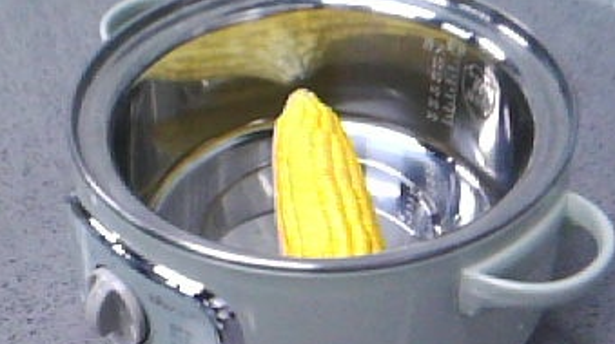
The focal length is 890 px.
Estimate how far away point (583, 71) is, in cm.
66.1
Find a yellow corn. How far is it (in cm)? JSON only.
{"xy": [320, 185], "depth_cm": 43.9}
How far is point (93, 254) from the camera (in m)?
0.40
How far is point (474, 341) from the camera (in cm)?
39.1
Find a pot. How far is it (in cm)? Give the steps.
Location: (343, 337)
Edge pixels: (76, 237), (569, 173)
Apparent size = sqrt((569 - 76)^2 + (237 - 173)^2) = 497 px
Actual size: about 21.5 cm
Depth = focal length * actual size / apparent size = 890 * 21.5 / 497 = 38.5 cm
